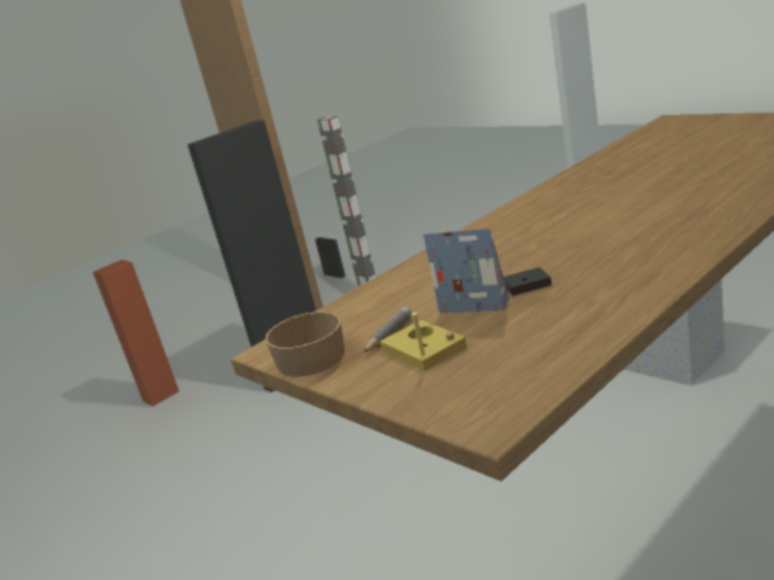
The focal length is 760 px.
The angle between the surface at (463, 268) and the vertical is 0°.
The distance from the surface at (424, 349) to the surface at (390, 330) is 11.3 cm.
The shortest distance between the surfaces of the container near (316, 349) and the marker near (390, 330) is 3.4 cm.
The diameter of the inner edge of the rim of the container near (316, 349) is 10.5 cm.
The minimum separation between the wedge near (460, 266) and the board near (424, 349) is 5.2 cm.
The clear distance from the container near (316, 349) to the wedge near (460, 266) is 15.2 cm.
